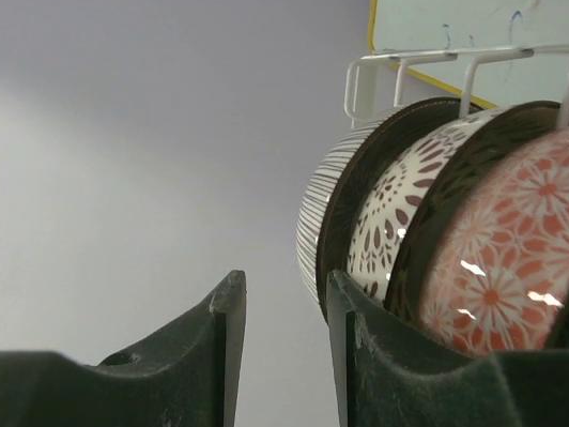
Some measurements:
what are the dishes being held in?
a white wire rack
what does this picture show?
a dark two-fingered gripper next to a row of patterned dishes standing upright in a white wire rack.
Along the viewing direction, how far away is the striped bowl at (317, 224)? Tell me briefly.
Depth: 0.149m.
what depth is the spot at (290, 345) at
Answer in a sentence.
It's about 0.466m away.
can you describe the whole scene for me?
a few patterned bowls or dishes are standing on edge in a row, held by a white wire rack. two dark gripper fingers reach in from the bottom of the view, close to the dishes. the left side is mostly a plain pale grey surface, and there's a bit of yellow edging near the top right.
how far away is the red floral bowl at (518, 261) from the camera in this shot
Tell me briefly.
Close to 0.085m.
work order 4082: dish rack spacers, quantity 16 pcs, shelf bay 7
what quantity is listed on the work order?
16 pcs
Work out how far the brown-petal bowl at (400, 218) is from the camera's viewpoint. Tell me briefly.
About 0.116m.
